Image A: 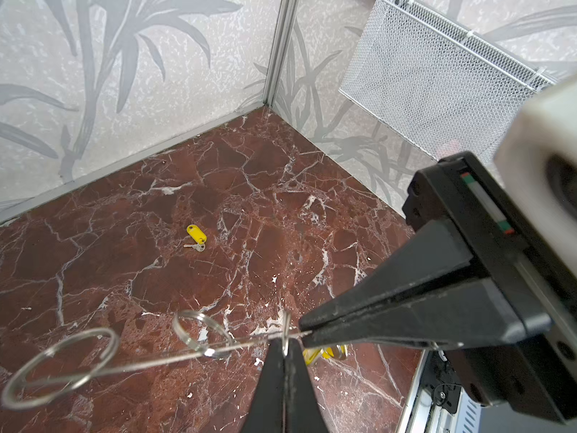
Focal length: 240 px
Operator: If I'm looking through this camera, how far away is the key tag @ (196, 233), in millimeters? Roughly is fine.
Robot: I'd estimate 490 millimetres.
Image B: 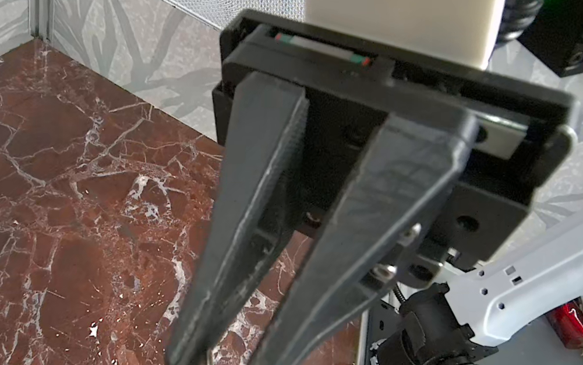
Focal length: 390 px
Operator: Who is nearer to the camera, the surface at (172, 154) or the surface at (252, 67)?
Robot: Looks like the surface at (252, 67).
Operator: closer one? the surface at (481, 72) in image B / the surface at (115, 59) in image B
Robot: the surface at (481, 72) in image B
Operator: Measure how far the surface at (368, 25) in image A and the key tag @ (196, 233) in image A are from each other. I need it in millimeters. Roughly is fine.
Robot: Somewhere around 530 millimetres.
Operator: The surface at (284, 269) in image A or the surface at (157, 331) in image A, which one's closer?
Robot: The surface at (157, 331) in image A is nearer the lens.
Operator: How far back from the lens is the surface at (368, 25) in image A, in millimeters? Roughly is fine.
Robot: Somewhere near 497 millimetres.
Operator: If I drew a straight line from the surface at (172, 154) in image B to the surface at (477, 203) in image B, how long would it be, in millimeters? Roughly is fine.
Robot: About 568 millimetres.
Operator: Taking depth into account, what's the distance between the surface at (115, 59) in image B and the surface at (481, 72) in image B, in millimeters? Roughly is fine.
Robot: ~764 millimetres
